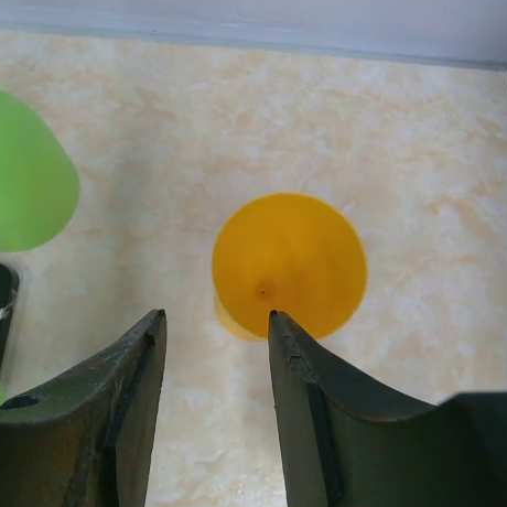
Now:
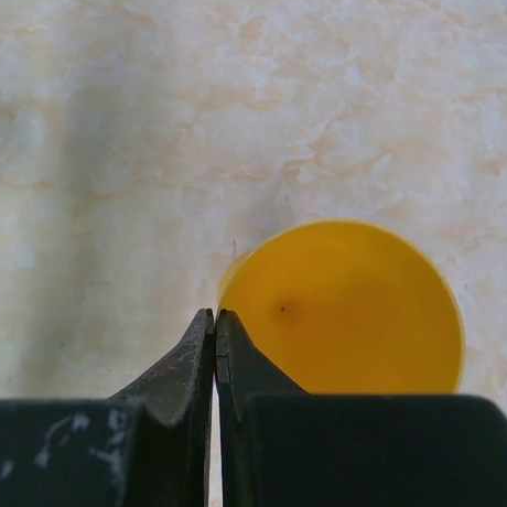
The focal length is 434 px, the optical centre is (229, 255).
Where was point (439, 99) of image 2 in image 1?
[386, 161]
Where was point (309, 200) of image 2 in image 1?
hidden
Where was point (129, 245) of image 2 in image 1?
[159, 274]
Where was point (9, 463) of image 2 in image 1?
on the gripper
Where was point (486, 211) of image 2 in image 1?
[431, 240]
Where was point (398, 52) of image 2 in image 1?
[353, 129]
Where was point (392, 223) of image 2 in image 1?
hidden
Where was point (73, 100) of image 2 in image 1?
[116, 170]
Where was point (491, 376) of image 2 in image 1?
[450, 370]
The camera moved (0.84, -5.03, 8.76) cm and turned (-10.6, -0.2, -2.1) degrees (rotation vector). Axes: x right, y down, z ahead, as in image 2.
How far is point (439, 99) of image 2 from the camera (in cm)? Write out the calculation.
Match in image 1: (386, 161)
Lens distortion: small
Without the rotation = (386, 161) rotated by (10.6, 0.2, 2.1) degrees = (402, 79)
Parallax in x = 402 − 439 = -37 px
Pixels from centre = 402 − 229 = 173 px
Depth = (focal length × move right − pixels from centre × move ahead) ÷ parallax = (434 × 0.84 − 173 × 8.76) ÷ (-37) = (364.56 − 1515.48) ÷ (-37) = -1150.92 ÷ (-37) = 31.1 cm
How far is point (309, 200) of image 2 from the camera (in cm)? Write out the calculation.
Match in image 1: hidden, so can't triangulate
Depth ≈ 30.7 cm
